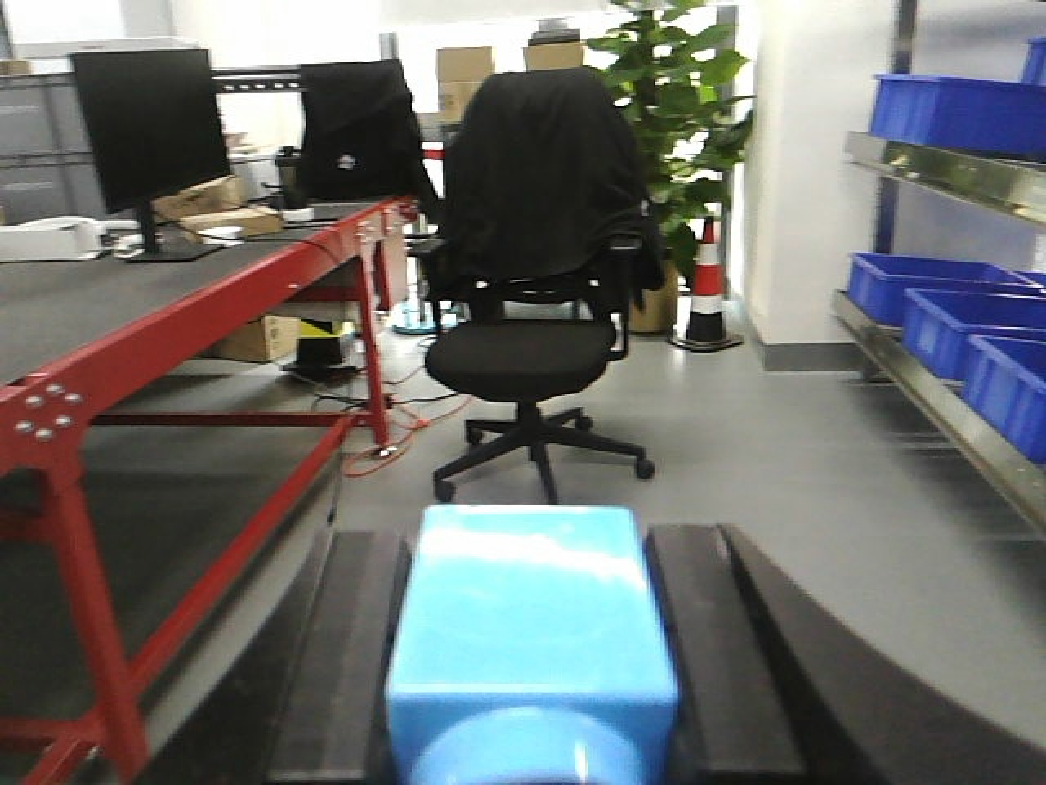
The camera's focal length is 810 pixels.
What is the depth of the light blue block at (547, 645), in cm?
8.5
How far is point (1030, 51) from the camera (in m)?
2.33
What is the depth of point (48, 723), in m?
1.35
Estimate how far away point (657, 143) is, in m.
3.08
